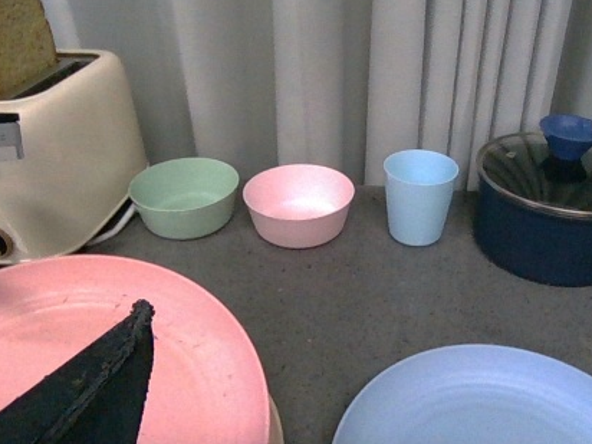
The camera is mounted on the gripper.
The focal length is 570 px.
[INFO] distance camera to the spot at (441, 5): 0.559 m
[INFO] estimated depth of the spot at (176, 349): 0.396 m
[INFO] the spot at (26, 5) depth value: 0.571 m
